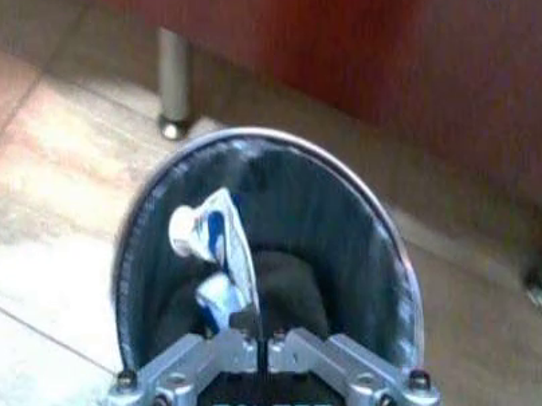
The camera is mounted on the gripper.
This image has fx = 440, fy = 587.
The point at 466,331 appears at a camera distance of 0.659 m.
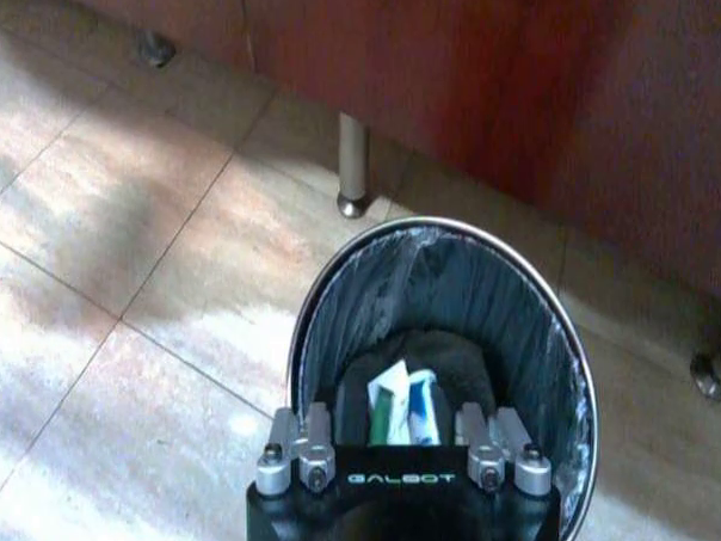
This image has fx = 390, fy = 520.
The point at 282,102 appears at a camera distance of 0.772 m.
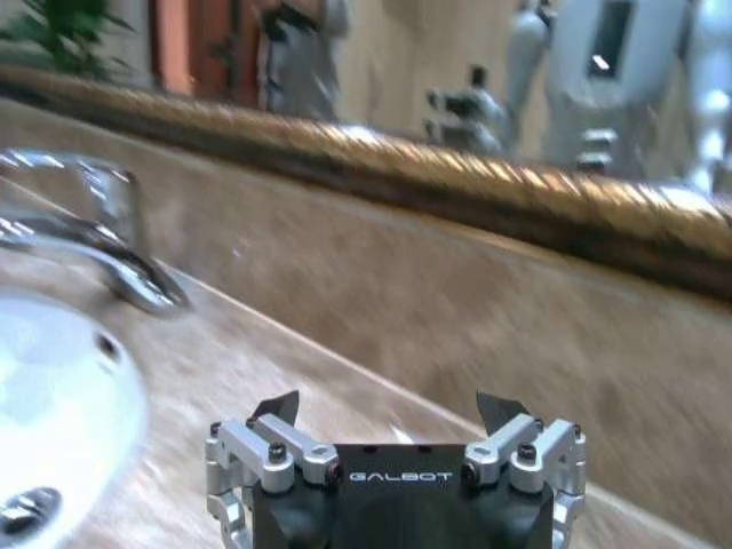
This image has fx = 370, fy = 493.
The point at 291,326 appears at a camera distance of 0.426 m.
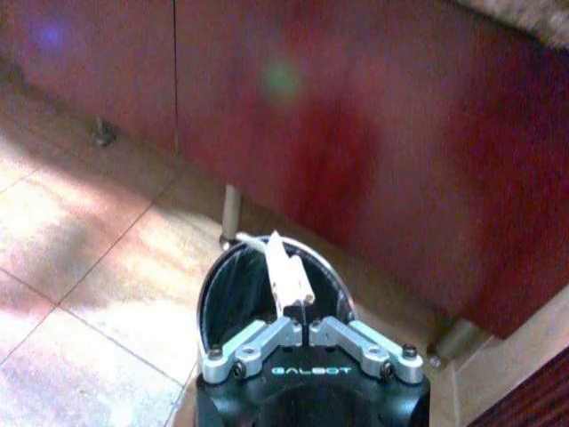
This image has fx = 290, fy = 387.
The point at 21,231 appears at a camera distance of 0.662 m.
